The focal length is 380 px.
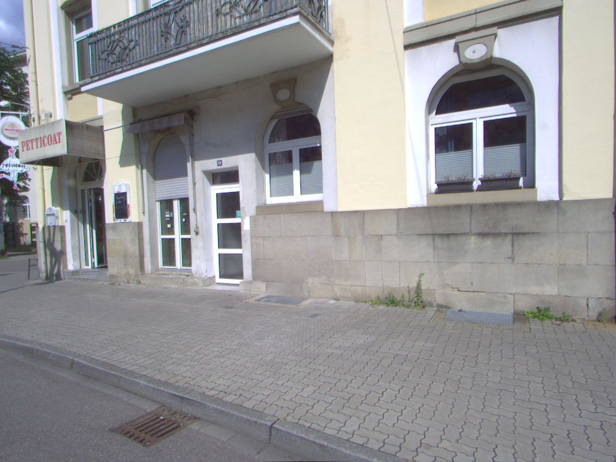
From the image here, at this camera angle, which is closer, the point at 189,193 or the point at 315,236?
the point at 315,236

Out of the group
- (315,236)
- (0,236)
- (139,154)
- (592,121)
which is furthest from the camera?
(0,236)

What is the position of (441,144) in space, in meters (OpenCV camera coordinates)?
(2.26, -1.40, 6.47)

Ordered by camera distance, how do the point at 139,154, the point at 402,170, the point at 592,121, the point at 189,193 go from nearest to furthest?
1. the point at 592,121
2. the point at 402,170
3. the point at 189,193
4. the point at 139,154

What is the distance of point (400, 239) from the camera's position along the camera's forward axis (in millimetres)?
6075

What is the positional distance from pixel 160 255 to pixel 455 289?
22.7 ft

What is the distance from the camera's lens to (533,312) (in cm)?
526

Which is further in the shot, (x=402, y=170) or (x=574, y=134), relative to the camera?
(x=402, y=170)

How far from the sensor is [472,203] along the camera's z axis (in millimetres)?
5708

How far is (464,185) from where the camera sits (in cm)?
577

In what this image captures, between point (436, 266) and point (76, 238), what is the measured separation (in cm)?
996

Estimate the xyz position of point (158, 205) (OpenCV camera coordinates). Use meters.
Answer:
(-3.71, -0.62, 9.32)

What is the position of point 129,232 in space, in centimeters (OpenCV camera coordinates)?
(-440, 5, 923)

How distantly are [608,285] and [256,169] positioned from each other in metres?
5.88

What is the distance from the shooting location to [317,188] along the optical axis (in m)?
7.39

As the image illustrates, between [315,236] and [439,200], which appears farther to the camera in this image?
[315,236]

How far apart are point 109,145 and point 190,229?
3.13 meters

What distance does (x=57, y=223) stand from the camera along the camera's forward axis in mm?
10618

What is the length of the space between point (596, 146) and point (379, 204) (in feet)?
9.70

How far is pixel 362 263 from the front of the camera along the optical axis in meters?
6.38

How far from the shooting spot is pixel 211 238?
8.45m

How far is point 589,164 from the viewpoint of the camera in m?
4.98

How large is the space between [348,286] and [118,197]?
637 centimetres
